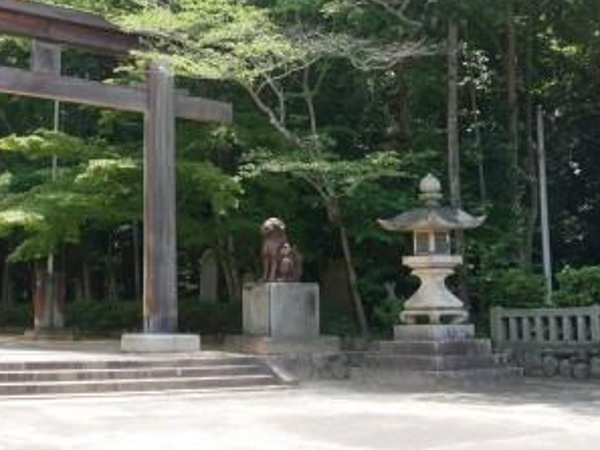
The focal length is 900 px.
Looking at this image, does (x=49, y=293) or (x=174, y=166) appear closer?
(x=174, y=166)

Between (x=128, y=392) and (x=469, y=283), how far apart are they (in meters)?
8.24

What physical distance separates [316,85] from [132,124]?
4.99m

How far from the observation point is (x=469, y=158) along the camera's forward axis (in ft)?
61.9

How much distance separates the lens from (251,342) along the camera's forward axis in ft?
51.2

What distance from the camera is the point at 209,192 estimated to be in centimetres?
1611

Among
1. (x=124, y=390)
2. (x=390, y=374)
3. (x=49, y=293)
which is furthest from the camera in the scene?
(x=49, y=293)

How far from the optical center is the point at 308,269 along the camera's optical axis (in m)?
20.7

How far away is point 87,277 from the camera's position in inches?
989

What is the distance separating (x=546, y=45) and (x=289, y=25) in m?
9.37

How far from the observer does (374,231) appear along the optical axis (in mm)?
16551

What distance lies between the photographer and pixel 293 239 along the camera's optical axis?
1825 centimetres

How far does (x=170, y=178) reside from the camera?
15.2 metres

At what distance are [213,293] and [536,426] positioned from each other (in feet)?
49.7

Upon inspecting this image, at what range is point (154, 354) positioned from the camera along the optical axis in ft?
46.1

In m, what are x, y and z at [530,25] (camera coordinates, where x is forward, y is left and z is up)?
(20.73, -5.23, 4.57)

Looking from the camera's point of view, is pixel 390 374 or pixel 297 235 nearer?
pixel 390 374

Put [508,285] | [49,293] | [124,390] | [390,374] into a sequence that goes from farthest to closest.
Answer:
[49,293]
[508,285]
[390,374]
[124,390]

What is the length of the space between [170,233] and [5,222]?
3871 millimetres

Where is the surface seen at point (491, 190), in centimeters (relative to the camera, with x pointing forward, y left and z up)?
(1920, -399, 73)

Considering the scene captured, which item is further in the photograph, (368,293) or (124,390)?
(368,293)

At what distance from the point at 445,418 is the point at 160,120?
779cm

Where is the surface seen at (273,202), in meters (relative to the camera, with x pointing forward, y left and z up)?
(17.37, 0.51, 0.43)
